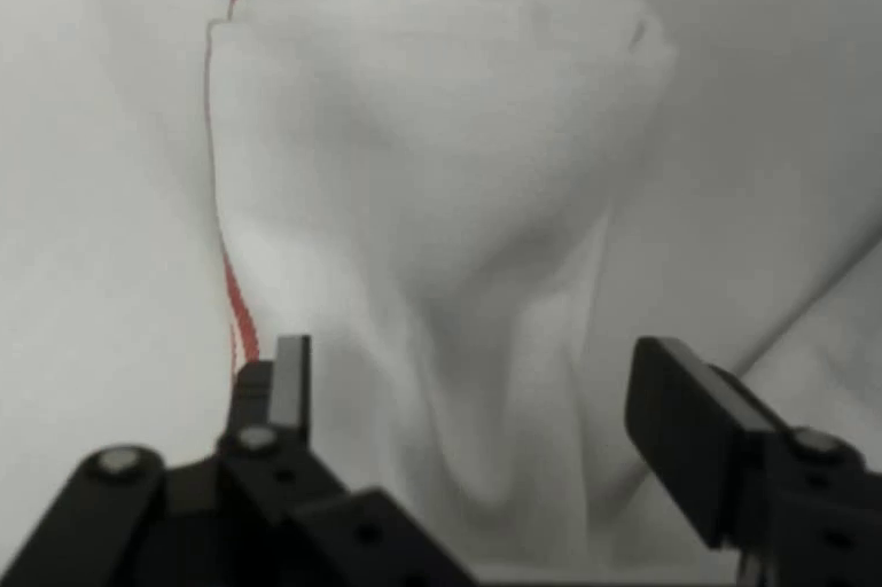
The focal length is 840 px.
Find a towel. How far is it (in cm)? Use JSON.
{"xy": [434, 89], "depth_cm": 18.9}
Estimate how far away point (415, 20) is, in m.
0.188
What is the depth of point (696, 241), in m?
0.195
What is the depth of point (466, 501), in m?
0.204
